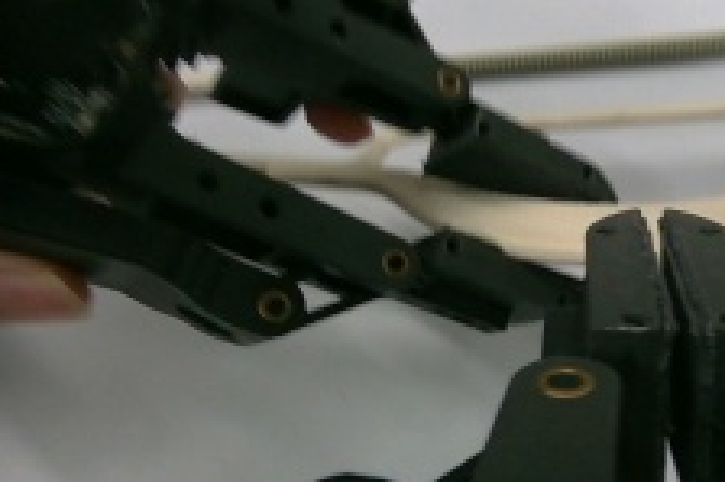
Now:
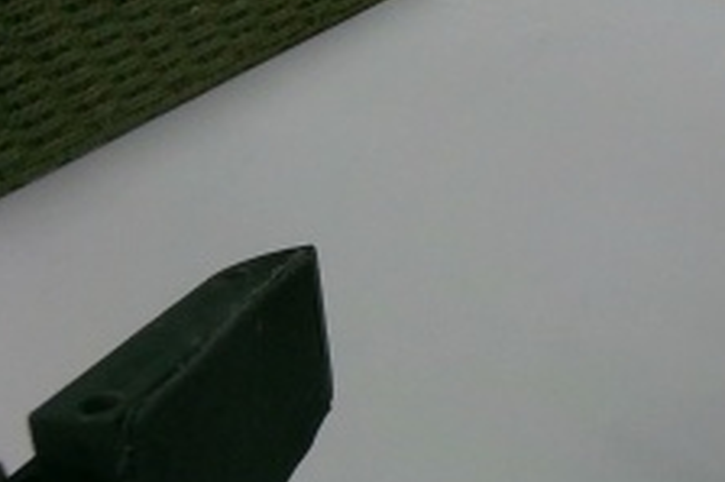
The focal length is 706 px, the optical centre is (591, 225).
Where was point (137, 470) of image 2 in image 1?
on the gripper
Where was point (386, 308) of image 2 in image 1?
hidden
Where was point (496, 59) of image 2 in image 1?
out of view
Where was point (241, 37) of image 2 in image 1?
out of view
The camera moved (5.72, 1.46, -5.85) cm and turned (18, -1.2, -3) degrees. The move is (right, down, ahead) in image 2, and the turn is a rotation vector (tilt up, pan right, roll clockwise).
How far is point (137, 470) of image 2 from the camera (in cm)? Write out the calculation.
Match in image 1: it moves with the camera, so can't triangulate
Estimated depth ≈ 5.8 cm
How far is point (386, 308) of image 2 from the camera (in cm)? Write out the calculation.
Match in image 1: hidden, so can't triangulate
Estimated depth ≈ 27.1 cm
